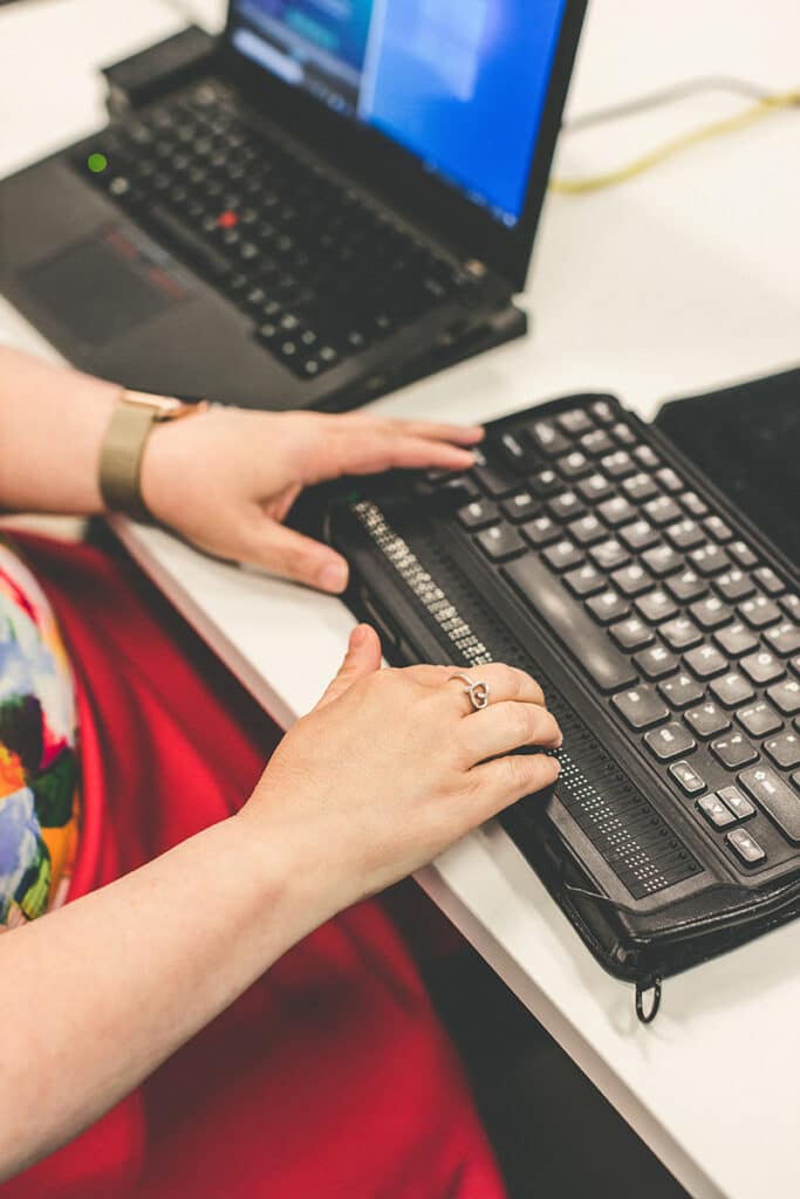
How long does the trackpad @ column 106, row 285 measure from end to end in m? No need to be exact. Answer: About 0.10 meters
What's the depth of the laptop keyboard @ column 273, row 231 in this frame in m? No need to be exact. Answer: About 1.07 meters
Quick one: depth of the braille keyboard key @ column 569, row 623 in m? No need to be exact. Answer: About 0.85 meters
